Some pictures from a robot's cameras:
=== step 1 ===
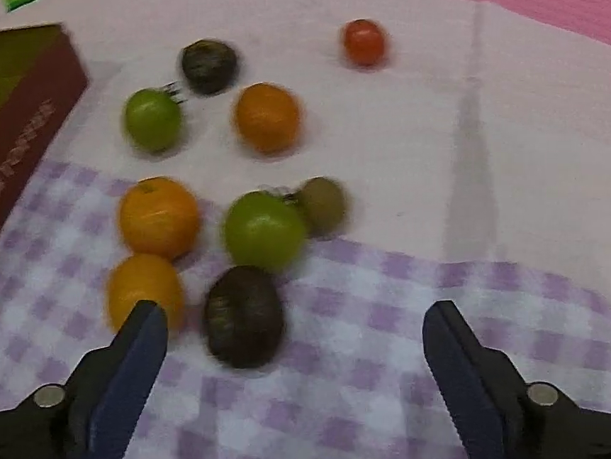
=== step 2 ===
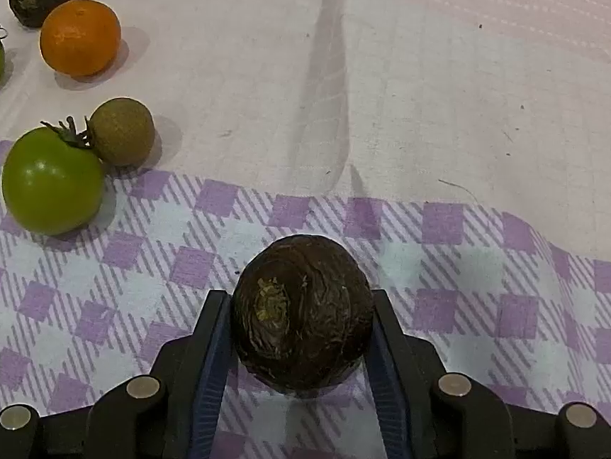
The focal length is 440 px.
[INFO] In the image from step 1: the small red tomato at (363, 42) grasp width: 2.8 centimetres
